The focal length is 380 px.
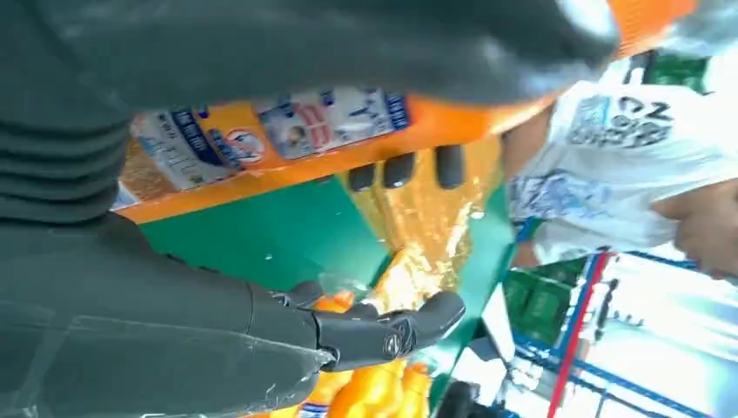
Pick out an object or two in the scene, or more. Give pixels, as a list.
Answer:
- labelled bottle (305, 131)

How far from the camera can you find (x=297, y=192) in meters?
0.322
